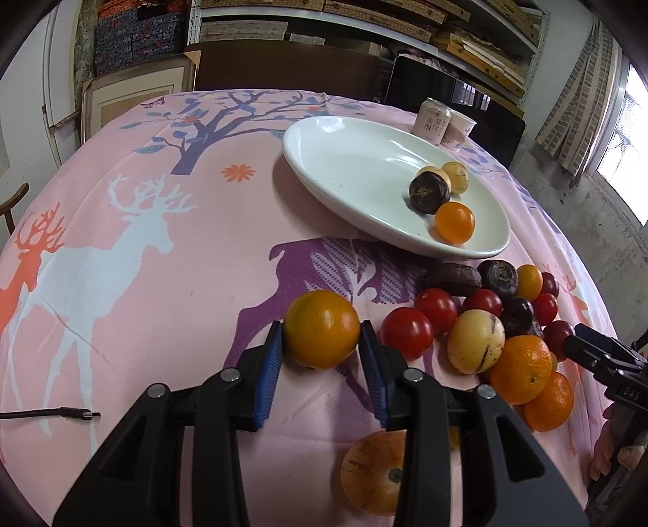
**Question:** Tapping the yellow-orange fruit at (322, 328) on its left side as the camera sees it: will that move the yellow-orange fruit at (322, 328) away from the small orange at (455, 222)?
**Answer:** no

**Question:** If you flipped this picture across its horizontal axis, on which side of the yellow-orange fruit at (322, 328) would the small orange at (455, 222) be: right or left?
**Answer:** right

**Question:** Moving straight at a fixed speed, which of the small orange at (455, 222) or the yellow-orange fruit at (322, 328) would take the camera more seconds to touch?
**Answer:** the small orange

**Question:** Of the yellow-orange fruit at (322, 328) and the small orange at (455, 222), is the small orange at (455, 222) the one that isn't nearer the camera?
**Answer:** yes

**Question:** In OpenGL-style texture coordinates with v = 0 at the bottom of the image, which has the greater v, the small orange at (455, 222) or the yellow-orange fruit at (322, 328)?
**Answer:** the small orange

